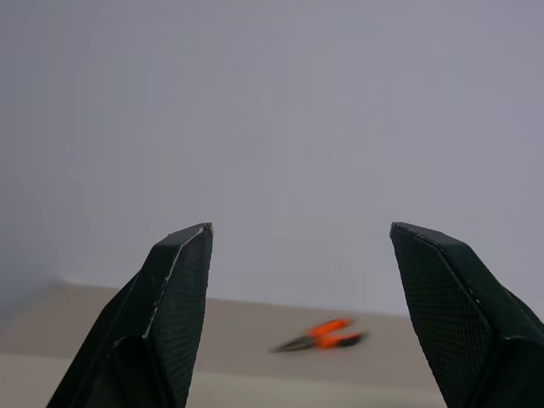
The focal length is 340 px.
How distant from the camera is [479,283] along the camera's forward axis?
0.065m

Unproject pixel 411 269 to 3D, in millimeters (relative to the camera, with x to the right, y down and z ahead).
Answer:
(37, 17, 89)

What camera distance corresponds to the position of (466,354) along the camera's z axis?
2.53 inches

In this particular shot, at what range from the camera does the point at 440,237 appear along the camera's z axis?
0.081 meters

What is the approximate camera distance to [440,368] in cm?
7.4

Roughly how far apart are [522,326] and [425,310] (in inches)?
0.99

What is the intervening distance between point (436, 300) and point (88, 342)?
0.233ft

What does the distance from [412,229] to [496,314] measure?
0.035 metres

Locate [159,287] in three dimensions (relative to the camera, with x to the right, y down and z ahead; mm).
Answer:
(-22, 16, 65)

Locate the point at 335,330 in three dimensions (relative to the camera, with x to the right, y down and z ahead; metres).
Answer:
(0.104, 0.207, 0.555)

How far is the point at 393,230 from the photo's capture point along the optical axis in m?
0.103

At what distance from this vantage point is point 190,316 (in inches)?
3.07

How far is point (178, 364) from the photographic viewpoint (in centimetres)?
6.9

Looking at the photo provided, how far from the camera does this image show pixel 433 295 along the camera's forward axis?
76mm

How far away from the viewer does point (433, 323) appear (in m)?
0.077

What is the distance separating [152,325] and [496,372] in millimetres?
61

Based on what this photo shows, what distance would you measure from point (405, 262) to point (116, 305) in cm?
7.3
